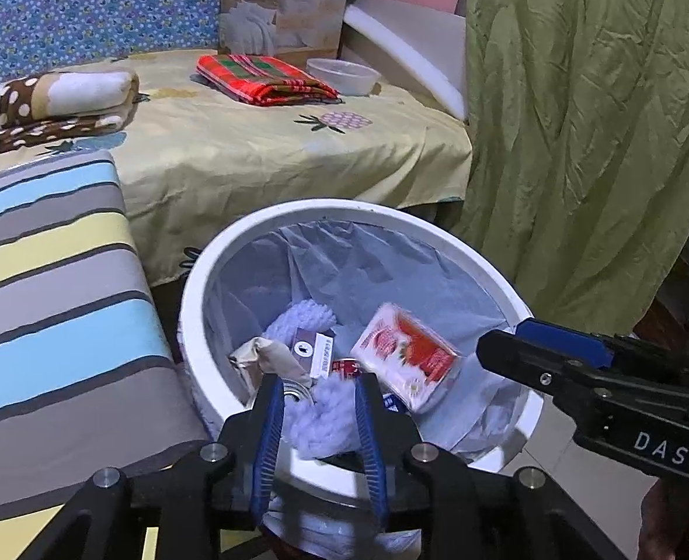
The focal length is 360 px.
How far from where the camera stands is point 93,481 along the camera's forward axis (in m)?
0.06

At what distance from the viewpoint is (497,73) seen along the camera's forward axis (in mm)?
770

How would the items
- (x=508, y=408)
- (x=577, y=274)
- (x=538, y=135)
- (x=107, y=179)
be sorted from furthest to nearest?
(x=577, y=274) > (x=538, y=135) > (x=107, y=179) > (x=508, y=408)

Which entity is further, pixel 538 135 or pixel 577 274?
pixel 577 274

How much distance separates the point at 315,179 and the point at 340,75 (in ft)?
1.74

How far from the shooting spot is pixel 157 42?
1.01m

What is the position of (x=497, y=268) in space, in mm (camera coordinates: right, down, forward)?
(423, -35, 928)

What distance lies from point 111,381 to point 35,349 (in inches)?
2.21

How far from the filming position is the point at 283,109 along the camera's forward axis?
0.72 m

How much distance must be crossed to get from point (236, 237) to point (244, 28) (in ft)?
3.81

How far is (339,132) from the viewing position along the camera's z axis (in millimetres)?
675

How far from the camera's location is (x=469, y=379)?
0.872ft

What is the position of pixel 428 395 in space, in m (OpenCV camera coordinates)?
(0.058, 0.079, 0.233)

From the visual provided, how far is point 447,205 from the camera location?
939 mm

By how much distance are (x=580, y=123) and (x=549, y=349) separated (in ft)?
2.55

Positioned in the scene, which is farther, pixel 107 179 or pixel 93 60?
pixel 93 60

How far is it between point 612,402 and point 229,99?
85.1cm

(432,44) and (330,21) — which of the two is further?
(330,21)

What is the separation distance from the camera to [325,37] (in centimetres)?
105.9

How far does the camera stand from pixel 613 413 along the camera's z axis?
0.272ft

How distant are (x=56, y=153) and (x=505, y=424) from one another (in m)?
0.69

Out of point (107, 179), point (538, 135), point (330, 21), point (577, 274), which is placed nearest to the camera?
point (107, 179)

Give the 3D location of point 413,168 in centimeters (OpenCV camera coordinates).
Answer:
(15.5, -24.8, 76.1)
